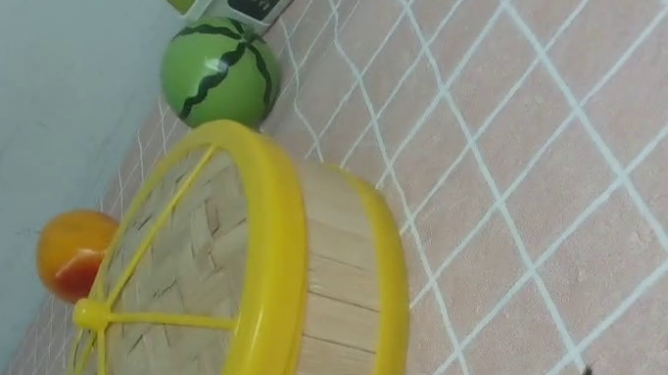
<question>depth from camera for the point at (403,272)
[inches] Roughly is fine.</question>
<answer>16 inches</answer>
<question>Find out if the point at (344,289) is farther than 6 inches from the camera
True or false?</question>
<answer>True</answer>
<question>Estimate the distance from the camera to the point at (261,46). [inches] Roughly is fine.</question>
<answer>23 inches</answer>
